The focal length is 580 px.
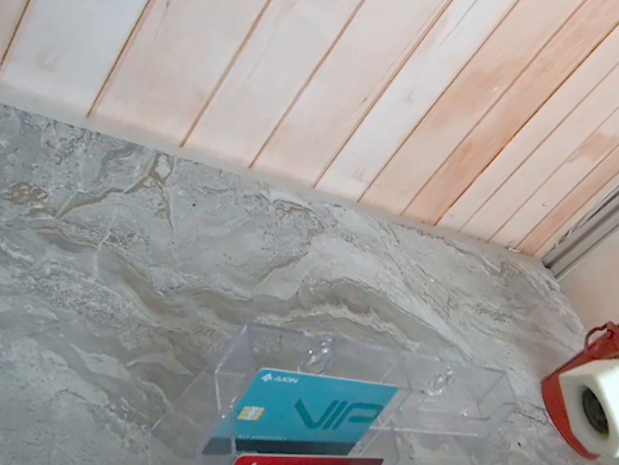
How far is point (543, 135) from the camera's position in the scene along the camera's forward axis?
0.68 meters

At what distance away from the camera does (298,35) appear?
1.585 ft

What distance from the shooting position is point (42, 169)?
15.58 inches

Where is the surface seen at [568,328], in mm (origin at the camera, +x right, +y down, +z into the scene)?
(346, 119, 733)

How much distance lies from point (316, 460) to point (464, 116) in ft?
1.40

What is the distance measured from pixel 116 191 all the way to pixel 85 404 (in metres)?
0.15

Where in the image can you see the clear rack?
(286, 344)

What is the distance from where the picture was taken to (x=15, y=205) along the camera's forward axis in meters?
0.37

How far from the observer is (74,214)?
38.8 cm

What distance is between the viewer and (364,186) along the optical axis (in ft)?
2.11

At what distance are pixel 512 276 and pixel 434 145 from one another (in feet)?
0.71

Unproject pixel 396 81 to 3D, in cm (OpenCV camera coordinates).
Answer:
(8.7, -13.6, 54.8)

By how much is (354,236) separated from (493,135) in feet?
0.72

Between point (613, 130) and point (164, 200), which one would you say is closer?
point (164, 200)

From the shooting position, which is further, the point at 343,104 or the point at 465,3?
the point at 343,104

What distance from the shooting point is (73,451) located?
11.89 inches

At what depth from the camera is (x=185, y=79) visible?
19.06 inches

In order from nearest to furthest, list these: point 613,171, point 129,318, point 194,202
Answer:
point 129,318 < point 194,202 < point 613,171
